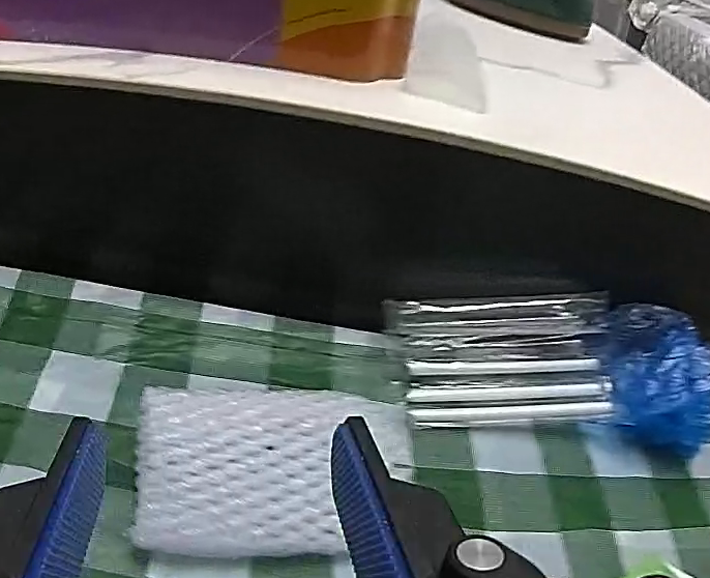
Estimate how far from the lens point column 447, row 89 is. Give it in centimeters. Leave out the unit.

26.7

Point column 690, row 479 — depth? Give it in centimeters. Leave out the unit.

25.7

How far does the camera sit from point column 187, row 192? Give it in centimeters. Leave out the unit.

24.7

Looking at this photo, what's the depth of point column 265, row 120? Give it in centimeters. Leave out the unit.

23.1

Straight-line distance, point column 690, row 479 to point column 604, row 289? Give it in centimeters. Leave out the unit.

9.8

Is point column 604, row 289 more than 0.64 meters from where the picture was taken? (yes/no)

no

